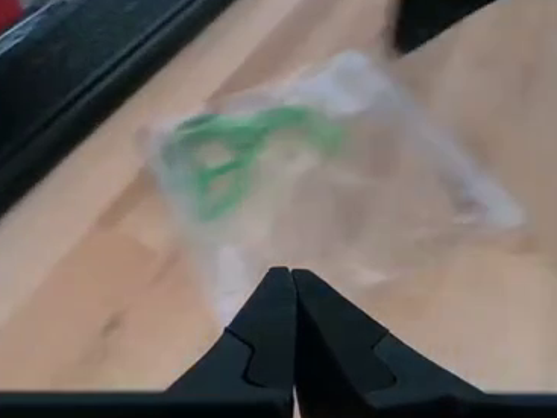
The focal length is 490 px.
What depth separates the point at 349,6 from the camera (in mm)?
400

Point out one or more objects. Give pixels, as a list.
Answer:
- green rubber bands (232, 152)

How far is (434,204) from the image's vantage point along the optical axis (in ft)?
0.852

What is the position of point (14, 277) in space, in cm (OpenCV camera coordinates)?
(-13.7, 3.5, 24.6)

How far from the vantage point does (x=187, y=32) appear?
379 mm

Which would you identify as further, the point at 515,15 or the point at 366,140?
the point at 515,15

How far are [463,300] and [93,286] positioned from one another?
0.175 meters

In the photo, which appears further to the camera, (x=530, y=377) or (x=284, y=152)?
(x=284, y=152)

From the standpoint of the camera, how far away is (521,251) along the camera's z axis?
0.238 meters

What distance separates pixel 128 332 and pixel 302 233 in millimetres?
97

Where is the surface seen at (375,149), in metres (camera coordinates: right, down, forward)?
(0.056, -0.034, 0.289)

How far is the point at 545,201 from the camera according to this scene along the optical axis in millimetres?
257

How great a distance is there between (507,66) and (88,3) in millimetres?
677

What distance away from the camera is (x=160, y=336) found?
219 millimetres

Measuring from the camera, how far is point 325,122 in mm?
307

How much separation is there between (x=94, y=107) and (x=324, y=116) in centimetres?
14.9

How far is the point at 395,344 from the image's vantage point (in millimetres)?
72

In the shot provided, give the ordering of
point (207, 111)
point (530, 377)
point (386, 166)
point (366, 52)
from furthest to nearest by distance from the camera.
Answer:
point (366, 52) → point (207, 111) → point (386, 166) → point (530, 377)
